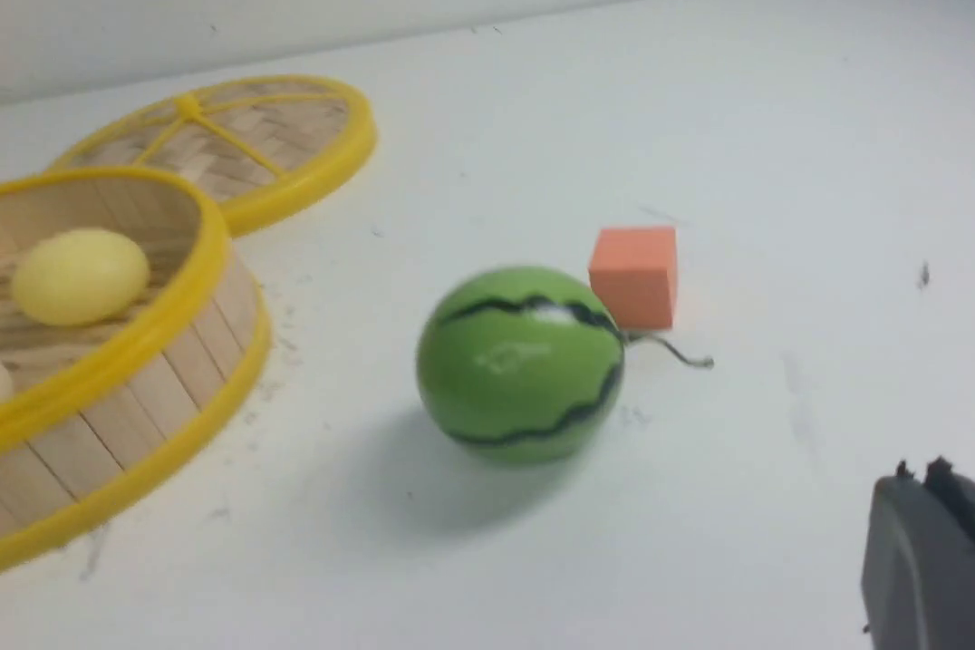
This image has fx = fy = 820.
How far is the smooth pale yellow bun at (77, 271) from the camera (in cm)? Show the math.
Actual size ≈ 4.1 cm
Endpoints: (65, 233), (94, 322)
Size in the image = √((94 − 65)² + (322 − 233)²) = 94 px
Depth = focal length × actual size ÷ size in the image = 820 × 4.1 ÷ 94 = 35.8 cm
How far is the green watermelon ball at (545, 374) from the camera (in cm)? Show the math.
Actual size ≈ 7.1 cm
Endpoints: (430, 317), (611, 408)
Size in the image = √((611 − 430)² + (408 − 317)²) = 203 px
Depth = focal length × actual size ÷ size in the image = 820 × 7.1 ÷ 203 = 28.7 cm
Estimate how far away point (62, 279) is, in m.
0.36
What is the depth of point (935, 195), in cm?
42.4
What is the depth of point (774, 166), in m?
0.47
